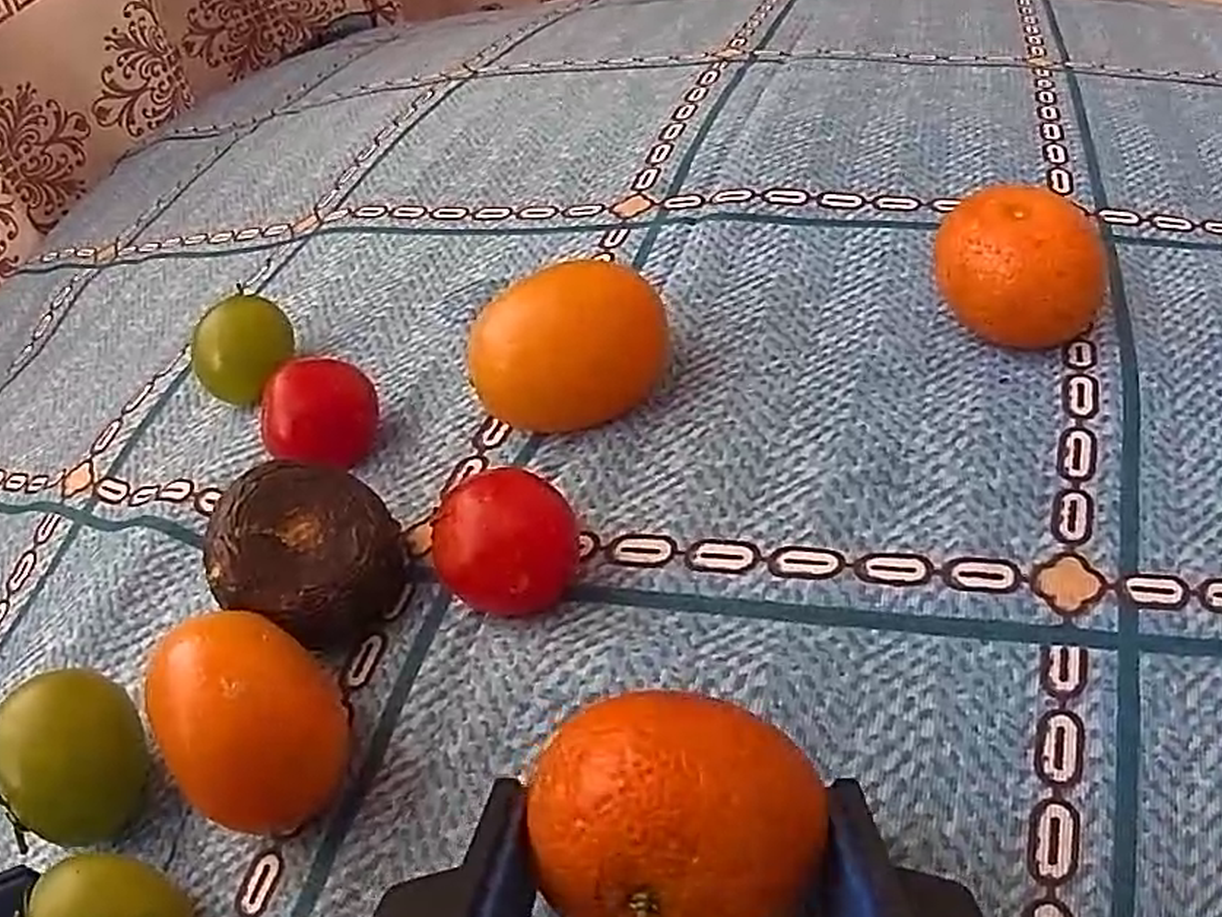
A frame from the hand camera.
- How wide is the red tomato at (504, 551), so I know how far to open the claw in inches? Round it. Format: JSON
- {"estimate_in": 1}
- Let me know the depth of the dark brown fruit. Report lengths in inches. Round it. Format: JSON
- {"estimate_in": 6}
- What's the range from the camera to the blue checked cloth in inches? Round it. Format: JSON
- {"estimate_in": 5}
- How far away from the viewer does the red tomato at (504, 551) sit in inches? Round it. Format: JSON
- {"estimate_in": 6}
